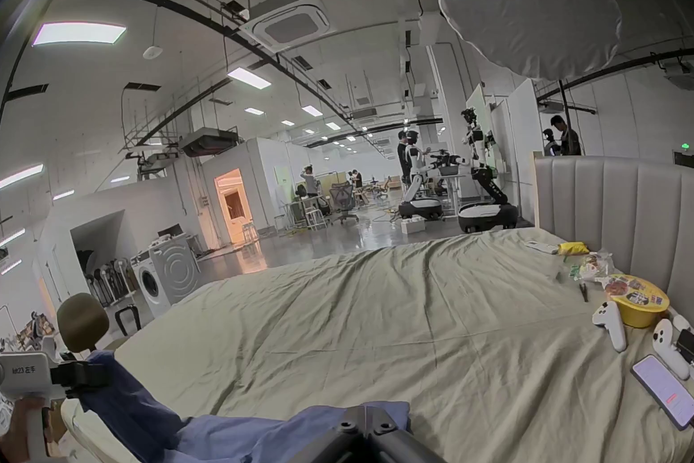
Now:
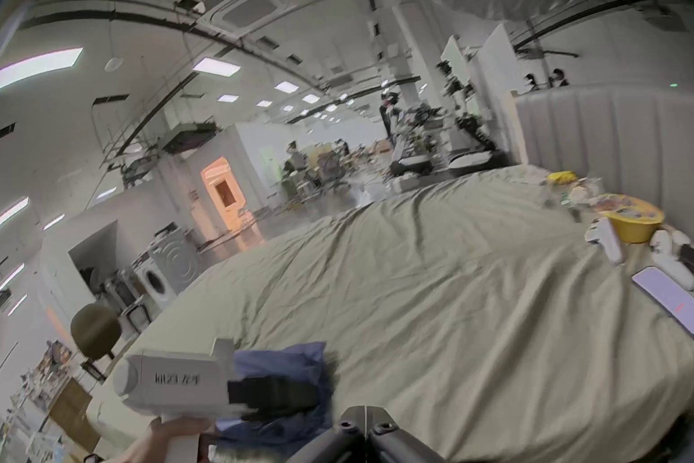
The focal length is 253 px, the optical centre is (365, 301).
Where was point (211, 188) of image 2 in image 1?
[222, 197]
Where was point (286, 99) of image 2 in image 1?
[309, 122]
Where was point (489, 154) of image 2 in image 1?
[499, 207]
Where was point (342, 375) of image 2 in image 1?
hidden
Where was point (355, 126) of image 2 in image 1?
[371, 159]
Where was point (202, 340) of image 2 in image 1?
[191, 370]
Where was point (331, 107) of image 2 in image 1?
[351, 137]
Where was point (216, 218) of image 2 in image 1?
[221, 229]
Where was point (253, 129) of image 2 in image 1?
[272, 146]
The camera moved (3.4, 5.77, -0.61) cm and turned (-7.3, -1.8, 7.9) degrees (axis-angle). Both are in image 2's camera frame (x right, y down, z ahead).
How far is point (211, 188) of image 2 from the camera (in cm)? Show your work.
In image 1: (222, 197)
Lens distortion: too large to triangulate
Depth ~ 643.1 cm
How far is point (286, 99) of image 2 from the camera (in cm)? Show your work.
In image 1: (309, 122)
Lens distortion: too large to triangulate
Depth ~ 571.2 cm
